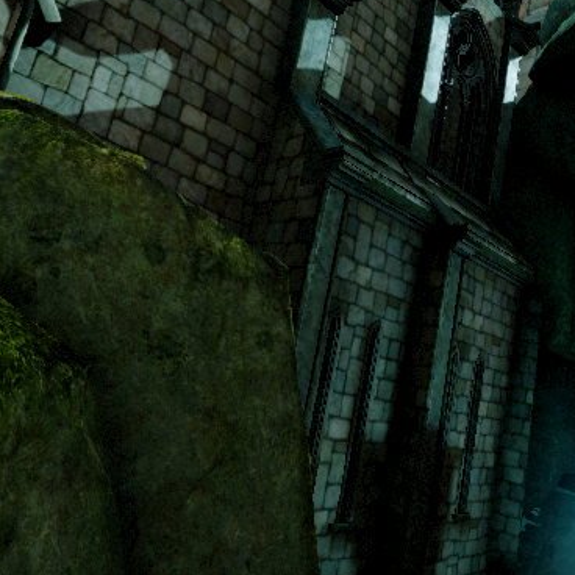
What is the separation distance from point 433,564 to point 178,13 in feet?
33.1

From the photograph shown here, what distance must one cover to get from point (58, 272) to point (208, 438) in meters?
0.95

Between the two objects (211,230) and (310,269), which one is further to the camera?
(310,269)

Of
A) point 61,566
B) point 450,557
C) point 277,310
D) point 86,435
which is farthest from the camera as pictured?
point 450,557

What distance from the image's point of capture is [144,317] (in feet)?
7.35

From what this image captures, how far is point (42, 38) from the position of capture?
5345mm

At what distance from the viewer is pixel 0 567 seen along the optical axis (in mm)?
1295

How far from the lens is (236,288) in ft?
8.77

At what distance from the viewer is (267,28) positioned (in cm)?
772

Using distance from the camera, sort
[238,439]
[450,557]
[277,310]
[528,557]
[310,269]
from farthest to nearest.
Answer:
[528,557] > [450,557] > [310,269] > [277,310] > [238,439]

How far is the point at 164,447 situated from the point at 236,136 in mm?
6101

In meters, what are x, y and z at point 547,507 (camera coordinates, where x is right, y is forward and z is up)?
(7.25, 14.40, -6.06)

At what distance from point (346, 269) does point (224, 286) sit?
16.9 feet

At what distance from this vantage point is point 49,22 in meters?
4.95

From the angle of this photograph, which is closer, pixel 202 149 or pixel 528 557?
pixel 202 149

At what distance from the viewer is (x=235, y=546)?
2.12m

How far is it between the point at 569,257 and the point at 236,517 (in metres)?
11.1

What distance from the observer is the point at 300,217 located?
662 centimetres

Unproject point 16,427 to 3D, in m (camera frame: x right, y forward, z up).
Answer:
(-0.78, 1.47, -0.40)

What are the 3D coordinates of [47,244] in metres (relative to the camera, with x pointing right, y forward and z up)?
(-1.02, 2.12, 0.19)

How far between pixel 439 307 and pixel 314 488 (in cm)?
346

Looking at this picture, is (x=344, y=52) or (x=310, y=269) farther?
(x=344, y=52)

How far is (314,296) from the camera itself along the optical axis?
644cm
